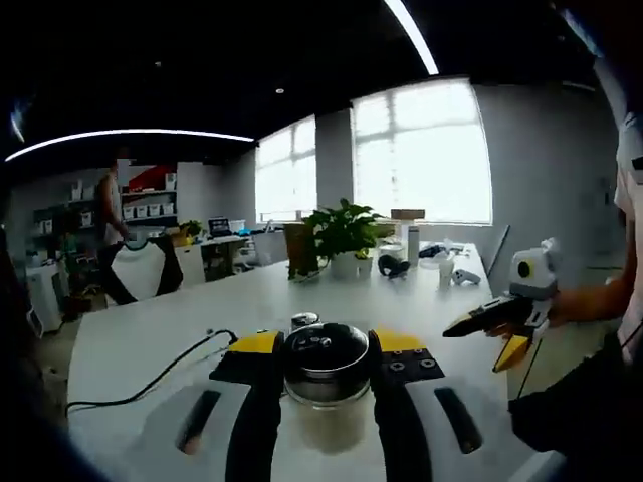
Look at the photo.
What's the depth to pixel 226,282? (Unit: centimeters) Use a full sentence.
Pixel 226,282 sits 95.3 cm from the camera.
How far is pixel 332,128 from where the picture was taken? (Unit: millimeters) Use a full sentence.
The distance from the camera to pixel 332,128 is 2776 mm.
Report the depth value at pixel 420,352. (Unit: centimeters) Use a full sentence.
In camera coordinates, pixel 420,352 has a depth of 7.4 cm.
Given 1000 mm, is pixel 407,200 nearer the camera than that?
no
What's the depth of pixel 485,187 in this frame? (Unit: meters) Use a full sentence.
Pixel 485,187 has a depth from the camera of 1.737 m.
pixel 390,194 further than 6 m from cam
no
